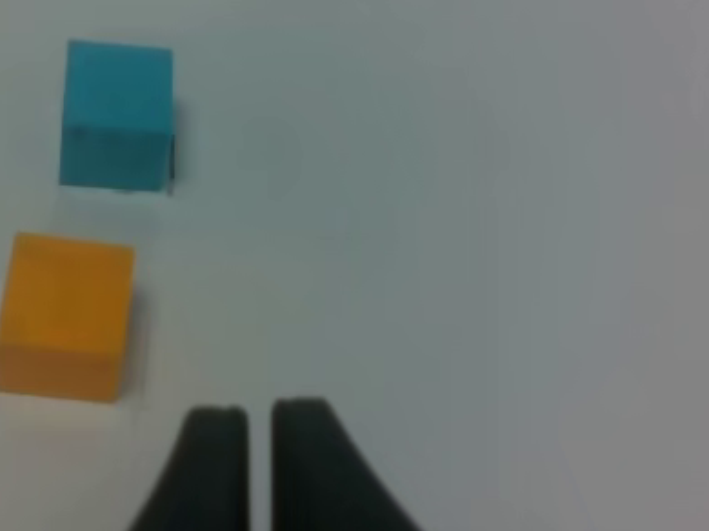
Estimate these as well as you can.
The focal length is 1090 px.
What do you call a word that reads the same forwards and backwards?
A palindrome
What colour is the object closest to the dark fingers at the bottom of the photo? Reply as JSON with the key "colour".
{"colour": "orange"}
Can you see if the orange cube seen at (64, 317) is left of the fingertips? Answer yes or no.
Yes
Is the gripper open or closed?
Nearly closed, with a small gap
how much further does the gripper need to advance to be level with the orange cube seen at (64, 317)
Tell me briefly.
Estimated 8.2 in.
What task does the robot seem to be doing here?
Picking up or arranging cubes
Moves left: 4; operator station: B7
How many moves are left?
4 moves
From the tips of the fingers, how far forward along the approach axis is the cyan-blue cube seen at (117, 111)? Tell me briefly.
Still 10.9 in.
